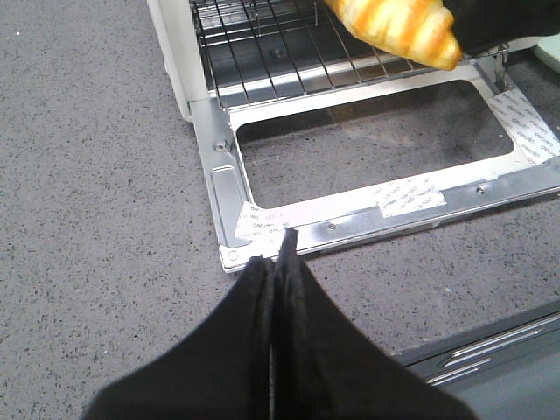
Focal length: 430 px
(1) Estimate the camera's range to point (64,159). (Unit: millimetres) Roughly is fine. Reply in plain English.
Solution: 398 mm from the camera.
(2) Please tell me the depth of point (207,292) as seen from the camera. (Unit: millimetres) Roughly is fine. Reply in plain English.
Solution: Around 323 mm.
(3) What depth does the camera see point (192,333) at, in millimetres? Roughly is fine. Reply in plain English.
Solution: 78 mm or so.
